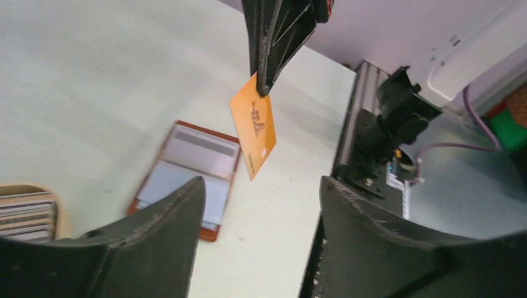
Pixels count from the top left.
How far to the side of the end effector does the orange card near (251, 112) lie? A rough figure will do.
left: 1 centimeter

Along the gripper's forward direction, how far do the fingertips have left to the orange card near (251, 112)? A rough figure will do.
7 centimeters

